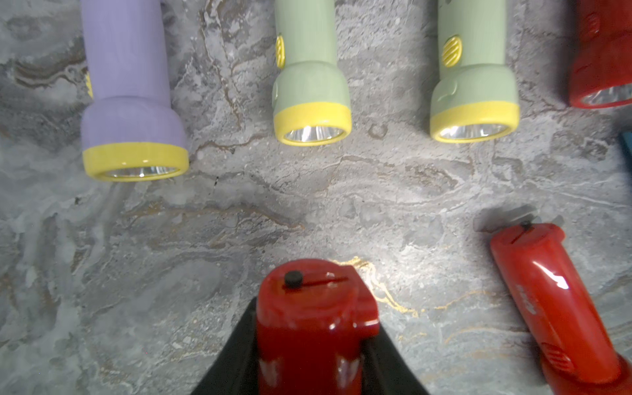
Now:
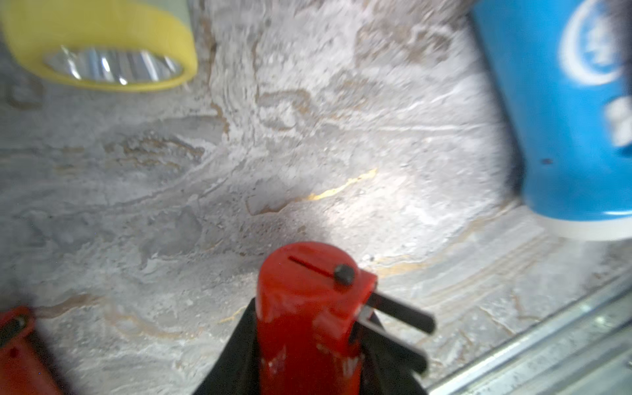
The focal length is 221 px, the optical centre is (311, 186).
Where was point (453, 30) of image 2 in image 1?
[608, 144]
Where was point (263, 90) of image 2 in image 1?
[497, 155]
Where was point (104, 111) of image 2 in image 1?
[412, 148]
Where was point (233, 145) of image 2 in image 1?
[474, 183]
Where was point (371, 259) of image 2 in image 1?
hidden
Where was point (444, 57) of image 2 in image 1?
[603, 158]
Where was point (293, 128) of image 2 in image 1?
[510, 181]
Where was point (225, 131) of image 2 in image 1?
[471, 174]
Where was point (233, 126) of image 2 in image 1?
[476, 172]
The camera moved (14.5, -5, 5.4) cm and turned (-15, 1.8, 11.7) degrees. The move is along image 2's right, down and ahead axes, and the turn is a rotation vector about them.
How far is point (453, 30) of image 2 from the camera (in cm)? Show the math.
Same point in image 1: (608, 144)
Lens distortion: small, but non-square pixels can throw off triangulation
Depth ~ 10.8 cm
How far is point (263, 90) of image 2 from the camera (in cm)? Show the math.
Same point in image 1: (497, 155)
Lens distortion: small
With the camera's turn undone = (497, 155) rotated by (15, -1.8, -11.7) degrees = (486, 54)
Shift in x = 486 - 263 = 223 px
Pixels from centre = 486 - 311 = 175 px
Depth = (focal length * move right - pixels from centre * move ahead) / shift = (221 * 14.5 - 175 * 5.4) / 223 = (3204.5 - 945) / 223 = 2259.5 / 223 = 10.1 cm
